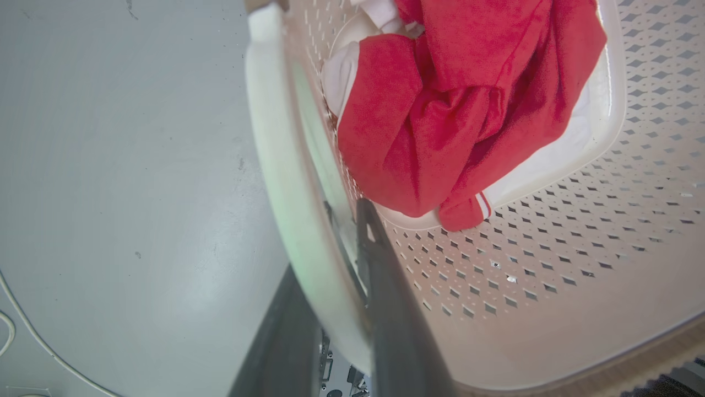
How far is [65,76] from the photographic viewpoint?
0.41 m

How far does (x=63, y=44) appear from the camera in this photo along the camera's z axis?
397 mm

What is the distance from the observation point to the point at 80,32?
39.7 cm

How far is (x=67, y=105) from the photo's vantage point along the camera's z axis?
418mm

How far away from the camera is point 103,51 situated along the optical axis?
1.337ft

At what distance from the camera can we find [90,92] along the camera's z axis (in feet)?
1.36

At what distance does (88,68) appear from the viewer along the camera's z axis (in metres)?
0.41

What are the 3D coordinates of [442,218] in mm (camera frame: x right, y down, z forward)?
(87, 26, 256)

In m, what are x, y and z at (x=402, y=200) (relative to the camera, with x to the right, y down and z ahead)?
(0.040, 0.008, 0.212)

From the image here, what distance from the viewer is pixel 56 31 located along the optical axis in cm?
39.1

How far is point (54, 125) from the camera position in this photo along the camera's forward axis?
421 mm
